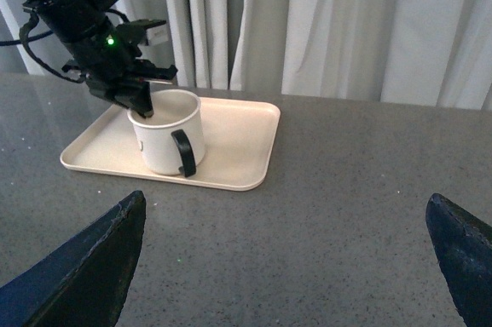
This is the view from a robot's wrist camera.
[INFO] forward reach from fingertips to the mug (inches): 11.2
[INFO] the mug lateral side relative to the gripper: left
